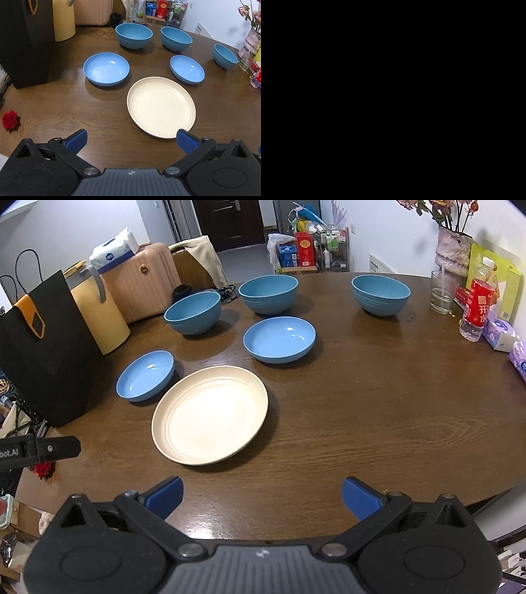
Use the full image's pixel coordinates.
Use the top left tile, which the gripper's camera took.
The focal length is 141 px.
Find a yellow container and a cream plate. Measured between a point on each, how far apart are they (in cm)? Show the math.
Yellow container: at (62, 11), depth: about 44.6 cm
Cream plate: at (161, 106), depth: about 39.7 cm
Difference in the image plane: about 52.9 cm
Depth difference = 44.6 - 39.7 = 4.9 cm
Distance = sqrt(difference in the image plane^2 + depth difference^2) = sqrt(52.9^2 + 4.9^2) = 53.1 cm
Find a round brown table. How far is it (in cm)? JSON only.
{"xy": [58, 113], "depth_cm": 34.6}
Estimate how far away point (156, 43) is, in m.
0.622
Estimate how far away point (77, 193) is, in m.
0.044
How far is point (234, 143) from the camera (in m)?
0.077
